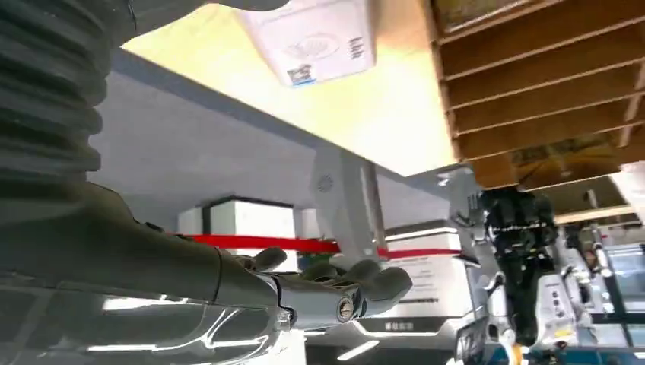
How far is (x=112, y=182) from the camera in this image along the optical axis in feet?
9.19

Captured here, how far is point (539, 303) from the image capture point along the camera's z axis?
1.75m

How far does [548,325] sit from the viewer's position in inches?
67.72

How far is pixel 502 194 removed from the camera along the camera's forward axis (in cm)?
202.1
